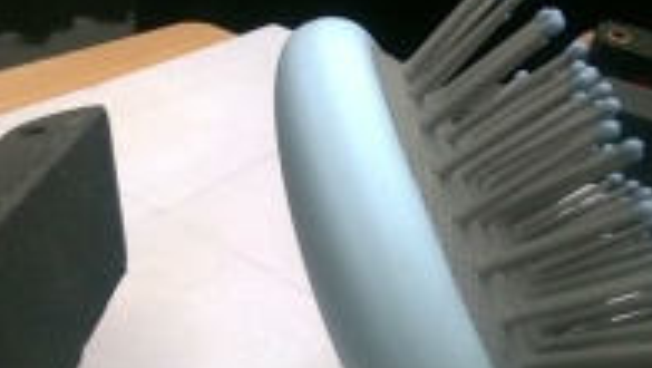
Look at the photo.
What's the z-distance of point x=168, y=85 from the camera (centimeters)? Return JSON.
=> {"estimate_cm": 53.8}
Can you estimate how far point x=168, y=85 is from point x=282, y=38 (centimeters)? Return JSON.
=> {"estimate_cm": 14.1}
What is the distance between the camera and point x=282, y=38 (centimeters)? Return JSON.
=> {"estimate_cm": 64.2}
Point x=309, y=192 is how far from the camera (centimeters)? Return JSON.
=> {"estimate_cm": 9.5}
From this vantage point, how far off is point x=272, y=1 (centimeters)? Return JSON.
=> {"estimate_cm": 161.5}
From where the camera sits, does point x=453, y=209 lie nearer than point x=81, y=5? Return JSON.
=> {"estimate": true}
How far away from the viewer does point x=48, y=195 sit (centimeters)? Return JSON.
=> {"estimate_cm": 8.7}
